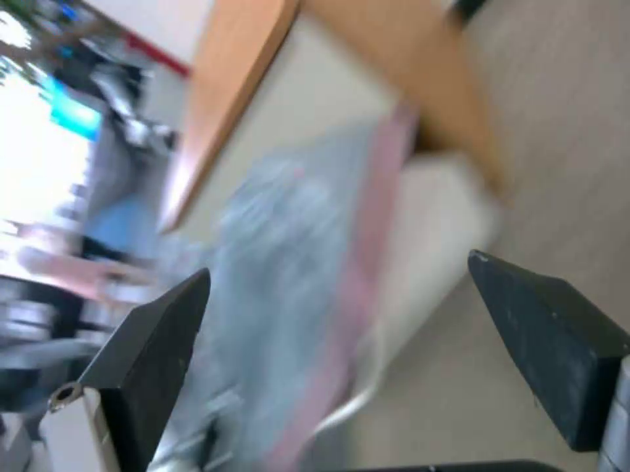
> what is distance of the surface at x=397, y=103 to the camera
Estimated at 39.0 centimetres.
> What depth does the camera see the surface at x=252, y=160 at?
Its depth is about 44.7 centimetres.
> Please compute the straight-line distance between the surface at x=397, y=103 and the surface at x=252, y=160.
Roughly 20.0 centimetres in a straight line.
